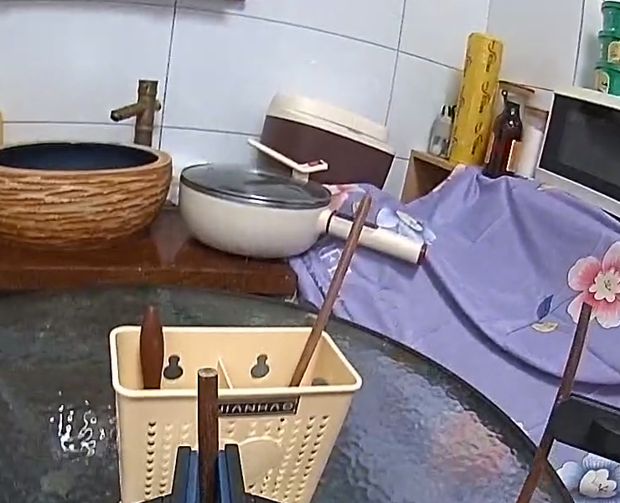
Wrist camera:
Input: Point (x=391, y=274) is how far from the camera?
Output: 36.1in
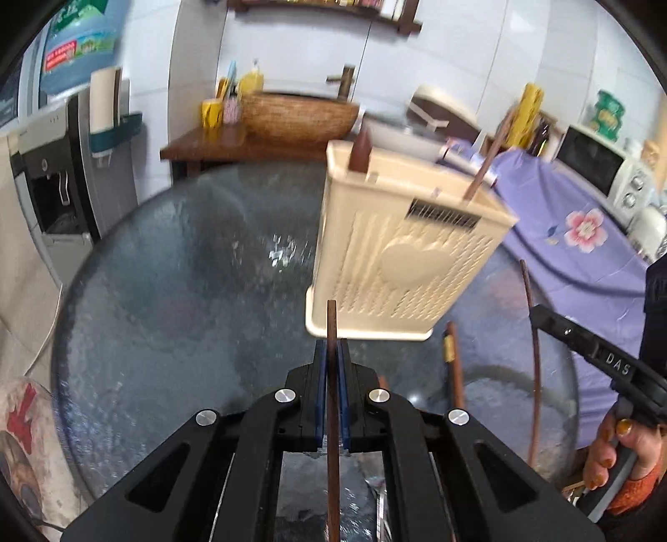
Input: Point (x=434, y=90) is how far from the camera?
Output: 27.6in
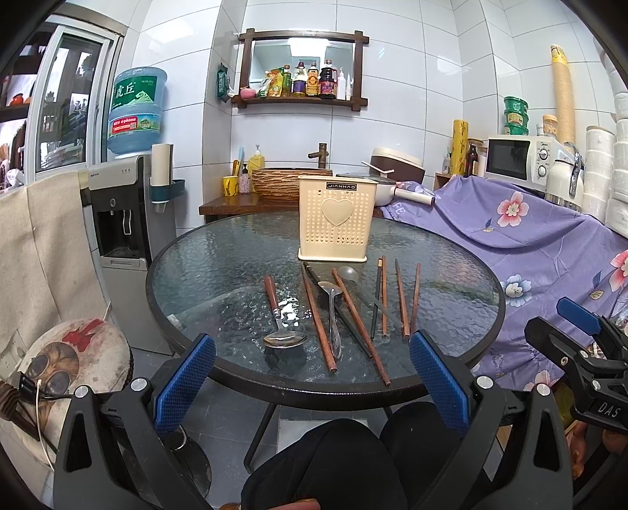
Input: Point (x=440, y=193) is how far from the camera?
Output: 44.2in
